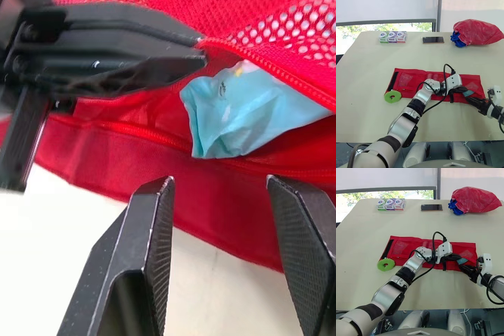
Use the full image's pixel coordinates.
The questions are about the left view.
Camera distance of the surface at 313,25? 0.112 meters
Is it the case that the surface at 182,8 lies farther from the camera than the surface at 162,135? yes
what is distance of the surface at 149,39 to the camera 0.105 meters
